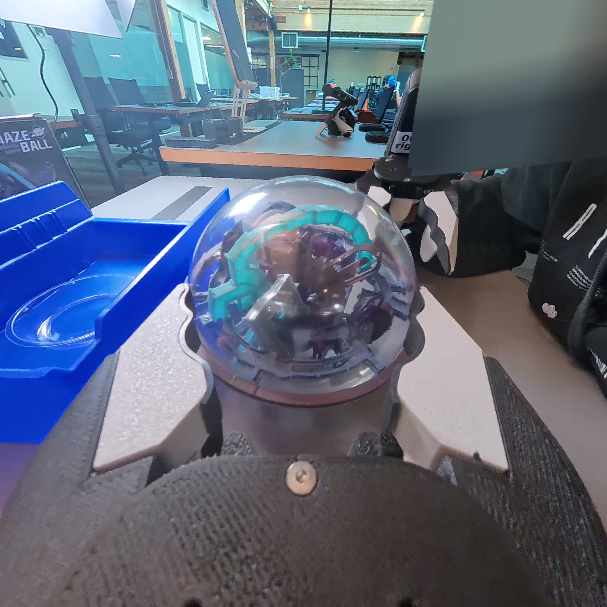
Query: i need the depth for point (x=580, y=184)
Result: 25.8 centimetres
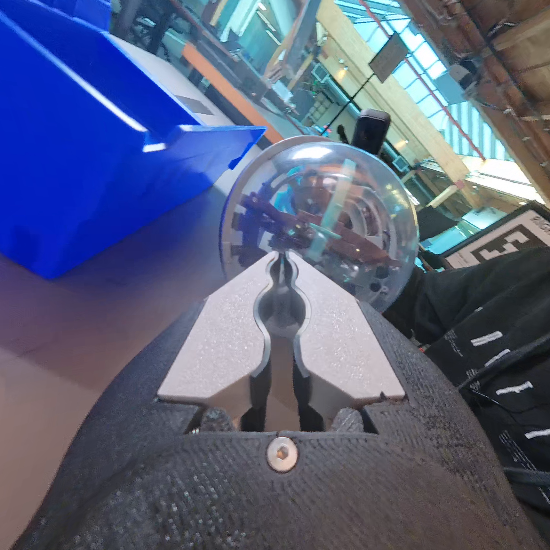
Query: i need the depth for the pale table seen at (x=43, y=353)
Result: 11.9 centimetres
